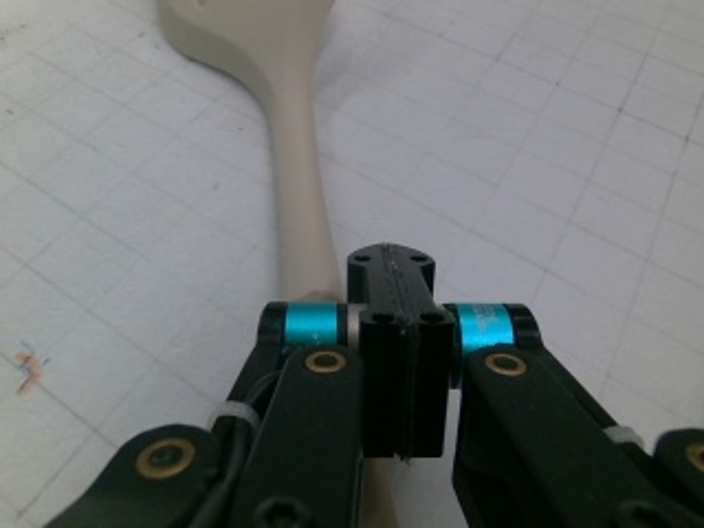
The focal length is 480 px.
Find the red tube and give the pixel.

not visible

does the handle sit further than 9 inches away from the lens
True or false?

false

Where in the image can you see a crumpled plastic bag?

no crumpled plastic bag in view

